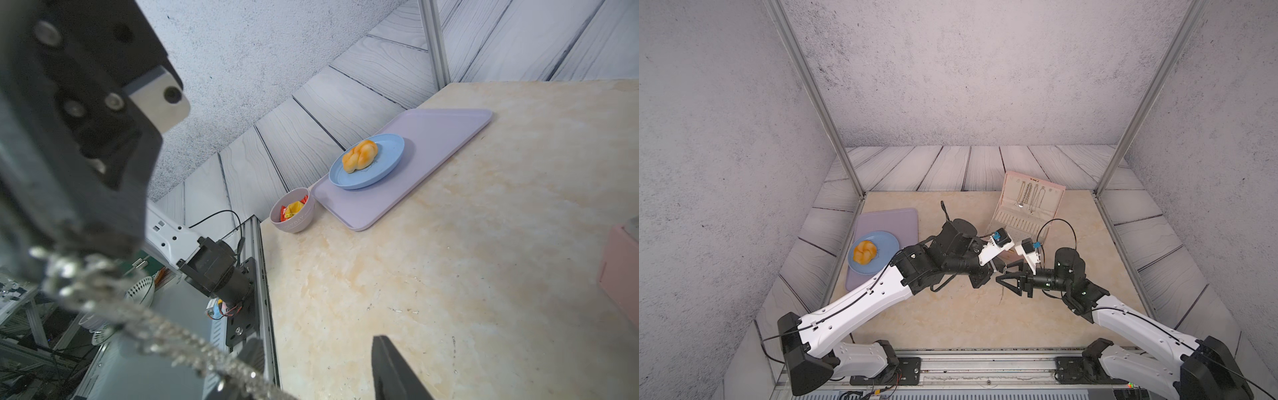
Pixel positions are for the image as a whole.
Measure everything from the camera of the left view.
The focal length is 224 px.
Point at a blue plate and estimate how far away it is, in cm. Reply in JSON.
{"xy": [391, 163], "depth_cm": 49.2}
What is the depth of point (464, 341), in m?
0.239
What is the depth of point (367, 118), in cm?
72.2
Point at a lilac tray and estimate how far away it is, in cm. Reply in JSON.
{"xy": [432, 139], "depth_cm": 50.3}
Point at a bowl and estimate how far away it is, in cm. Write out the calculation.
Pixel: (296, 225)
Endpoints: (276, 228), (312, 195)
Size in the image = √((312 − 276)² + (228 − 195)²) = 49 px
Real size ≈ 10.5 cm
Depth = focal length × real size / size in the image = 224 × 10.5 / 49 = 48.0 cm
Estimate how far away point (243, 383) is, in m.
0.064
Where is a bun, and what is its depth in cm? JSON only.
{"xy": [359, 155], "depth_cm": 55.6}
